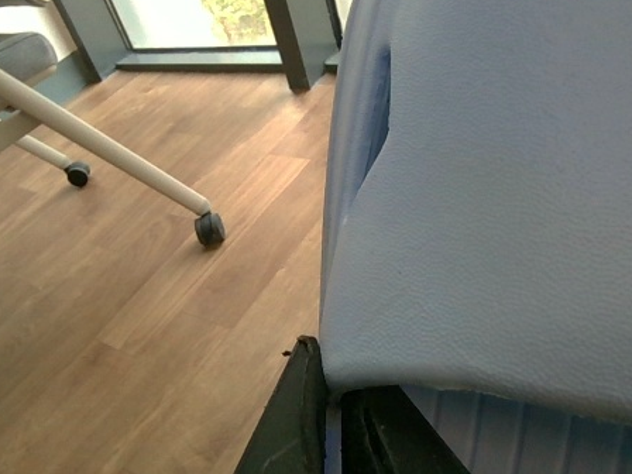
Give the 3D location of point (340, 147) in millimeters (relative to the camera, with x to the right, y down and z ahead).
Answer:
(4, -15, 98)

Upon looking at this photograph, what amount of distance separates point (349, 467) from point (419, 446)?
0.014 metres

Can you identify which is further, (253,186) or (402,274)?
(253,186)

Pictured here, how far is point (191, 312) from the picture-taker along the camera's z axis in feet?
2.861

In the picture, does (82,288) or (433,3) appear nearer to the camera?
(433,3)

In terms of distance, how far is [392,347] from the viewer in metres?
0.074

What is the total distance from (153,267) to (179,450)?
0.384 metres

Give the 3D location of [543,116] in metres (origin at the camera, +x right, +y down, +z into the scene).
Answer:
(0.029, -0.015, 0.073)

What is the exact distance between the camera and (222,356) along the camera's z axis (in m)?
0.788

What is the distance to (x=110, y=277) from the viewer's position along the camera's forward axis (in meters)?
0.996

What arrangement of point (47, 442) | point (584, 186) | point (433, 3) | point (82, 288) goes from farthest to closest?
1. point (82, 288)
2. point (47, 442)
3. point (433, 3)
4. point (584, 186)

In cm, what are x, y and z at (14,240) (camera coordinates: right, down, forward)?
(-65.9, 0.8, 118.4)

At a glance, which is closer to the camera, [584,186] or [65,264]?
[584,186]

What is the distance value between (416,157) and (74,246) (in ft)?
3.752

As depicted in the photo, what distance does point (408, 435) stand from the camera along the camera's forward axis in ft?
0.232

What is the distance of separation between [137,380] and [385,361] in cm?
78.9

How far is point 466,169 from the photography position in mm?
77

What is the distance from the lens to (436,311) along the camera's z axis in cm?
7.3

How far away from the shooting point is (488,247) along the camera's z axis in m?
0.071

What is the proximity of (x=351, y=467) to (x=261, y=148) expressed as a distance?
1.159 meters

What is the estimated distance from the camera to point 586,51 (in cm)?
7.3

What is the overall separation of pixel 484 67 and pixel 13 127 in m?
0.760

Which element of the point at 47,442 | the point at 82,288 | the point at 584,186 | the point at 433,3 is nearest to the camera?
the point at 584,186
